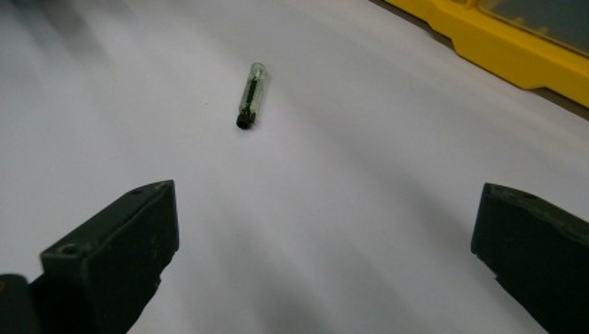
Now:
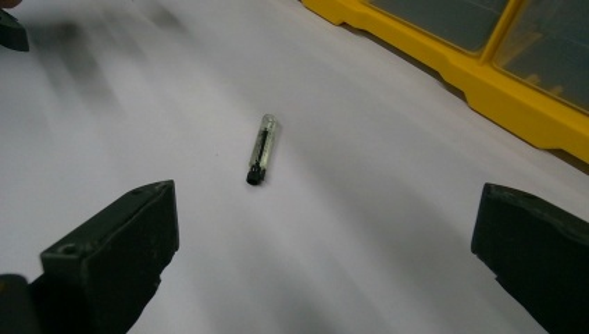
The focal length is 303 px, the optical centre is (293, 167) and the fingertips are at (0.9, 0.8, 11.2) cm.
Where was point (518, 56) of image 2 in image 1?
[505, 0]
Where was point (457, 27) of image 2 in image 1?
out of view
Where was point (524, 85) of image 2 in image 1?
[512, 26]
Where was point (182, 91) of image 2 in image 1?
[171, 46]
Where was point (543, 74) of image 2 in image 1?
[530, 15]
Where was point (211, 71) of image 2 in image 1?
[199, 27]
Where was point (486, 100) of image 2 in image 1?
[474, 45]
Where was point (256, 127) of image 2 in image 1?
[245, 76]
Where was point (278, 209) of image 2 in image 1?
[268, 150]
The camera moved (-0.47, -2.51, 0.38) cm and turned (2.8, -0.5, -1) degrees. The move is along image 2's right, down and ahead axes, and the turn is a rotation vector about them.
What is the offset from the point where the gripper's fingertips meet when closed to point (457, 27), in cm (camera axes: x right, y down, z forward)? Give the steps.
In image 1: out of view, so can't triangulate
Estimated depth ≈ 20.2 cm
Right of the camera ≈ 11.1 cm
Down from the camera ≈ -9.5 cm
Offset = (right, down, depth) - fingertips = (11.1, -9.5, 20.2) - (0.9, 0.8, 11.2) = (10.2, -10.3, 9.0) cm
Would closing now pinch that exact spot? no
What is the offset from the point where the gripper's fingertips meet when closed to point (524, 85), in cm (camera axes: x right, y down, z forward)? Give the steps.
In image 1: (512, 26)
Lens distortion: small
With the camera's turn undone = (512, 26) rotated by (-2.8, 0.5, 1) degrees = (514, 47)
Disparity in y = 47 - 85 = -38 px
Pixels from centre = 47 - 167 = -120 px
Depth = (focal length * move down - pixels from centre * move ahead) / disparity = (303 * (-2.51) - (-120) * 0.38) / (-38) = (-760.53 - (-45.6)) / (-38) = -714.93 / (-38) = 18.8 cm
Right of the camera ≈ 14.5 cm
Down from the camera ≈ -5.2 cm
Offset = (right, down, depth) - fingertips = (14.5, -5.2, 18.8) - (0.9, 0.8, 11.2) = (13.6, -6.0, 7.6) cm
Would closing now pinch that exact spot? no
